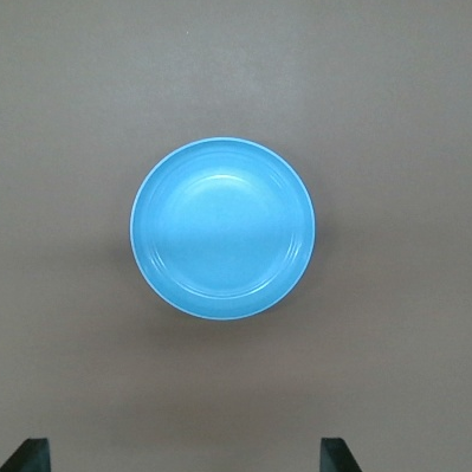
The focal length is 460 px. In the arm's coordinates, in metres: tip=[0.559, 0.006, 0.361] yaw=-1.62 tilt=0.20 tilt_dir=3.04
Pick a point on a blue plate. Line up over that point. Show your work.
Blue plate: at (224, 217)
Going straight down, the gripper lands at: (208, 238)
Error right in the image ≈ 0.017 m
Error up in the image ≈ 0.023 m
Image right, in the arm's axes = (cos(yaw), sin(yaw)) = (cos(-1.62), sin(-1.62)) = (-0.049, -0.999)
Image up, in the arm's axes = (-sin(yaw), cos(yaw)) = (0.999, -0.049)
Move = error right · image right + error up · image up = 0.017 · (-0.049, -0.999) + 0.023 · (0.999, -0.049) = (0.022, -0.018) m
New position = tip + move = (0.559, 0.006) + (0.022, -0.018) = (0.581, -0.012) m
Length of the move = √(0.022² + (-0.018)²) = 0.028 m
Lined up already (within 0.02 m)? 0.028 ≥ 0.02, so no
